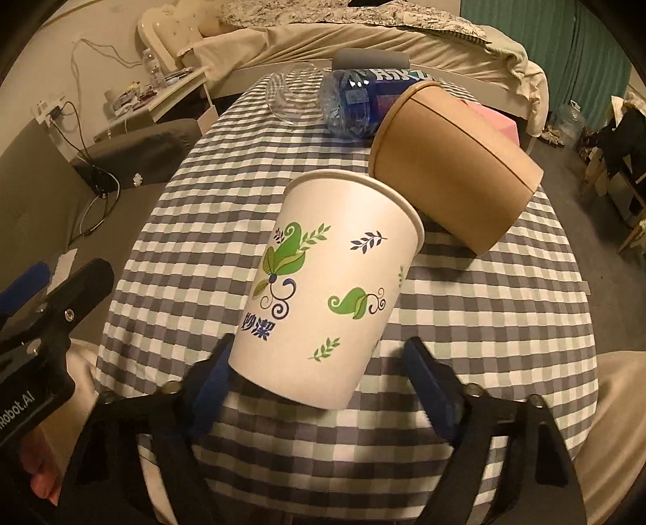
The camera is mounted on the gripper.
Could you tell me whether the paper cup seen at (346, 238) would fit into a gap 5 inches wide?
Yes
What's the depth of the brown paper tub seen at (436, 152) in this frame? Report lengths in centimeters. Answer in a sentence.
The brown paper tub seen at (436, 152) is at a depth of 10.9 centimeters.
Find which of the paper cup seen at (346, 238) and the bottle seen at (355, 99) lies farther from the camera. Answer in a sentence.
Between the paper cup seen at (346, 238) and the bottle seen at (355, 99), the greater distance from the camera belongs to the bottle.
